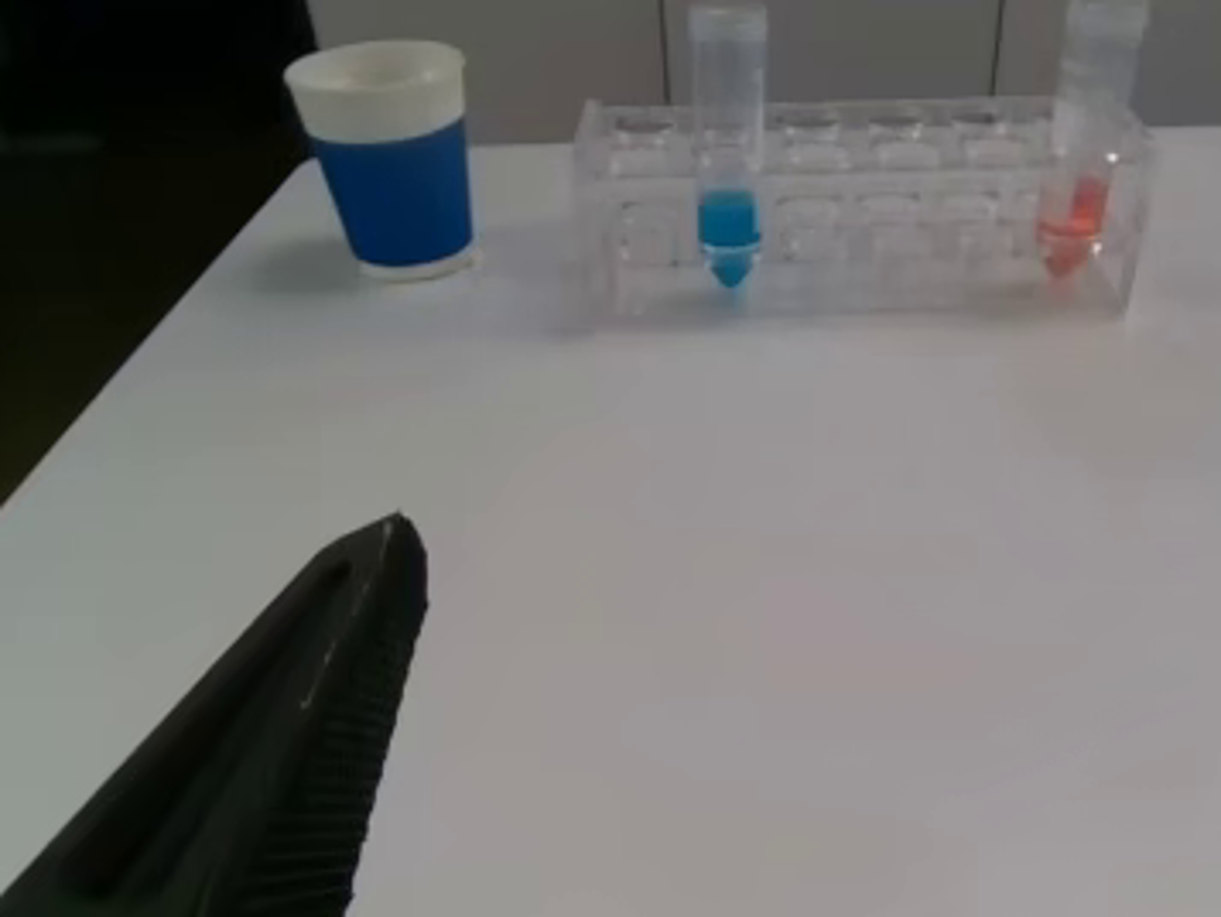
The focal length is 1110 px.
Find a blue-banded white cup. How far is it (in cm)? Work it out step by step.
Pixel: (374, 90)
Edges: (323, 164), (463, 157)
Apparent size = √((463 - 323)² + (164 - 157)²) = 140 px
True size ≈ 6.1 cm
Distance from the camera = focal length × true size / apparent size = 1110 × 6.1 / 140 = 48.4 cm
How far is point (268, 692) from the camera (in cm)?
9.2
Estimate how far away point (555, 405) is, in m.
0.439
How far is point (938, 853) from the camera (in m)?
0.272
